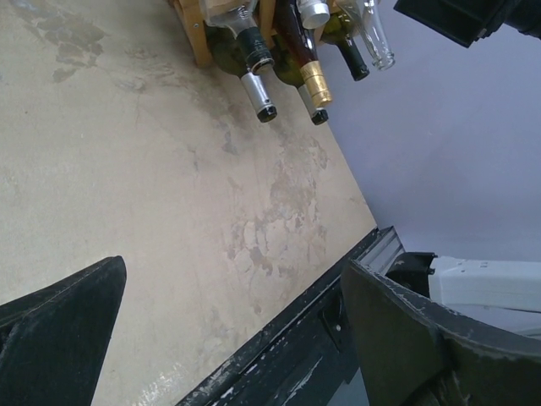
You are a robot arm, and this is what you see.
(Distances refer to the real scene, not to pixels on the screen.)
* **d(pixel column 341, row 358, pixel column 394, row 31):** 25.3 inches
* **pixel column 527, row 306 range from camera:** 18.4 inches
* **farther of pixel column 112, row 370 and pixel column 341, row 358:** Pixel column 341, row 358
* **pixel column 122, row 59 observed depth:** 18.4 inches
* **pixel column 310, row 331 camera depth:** 21.1 inches
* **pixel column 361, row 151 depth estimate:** 34.2 inches
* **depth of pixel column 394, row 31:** 30.1 inches
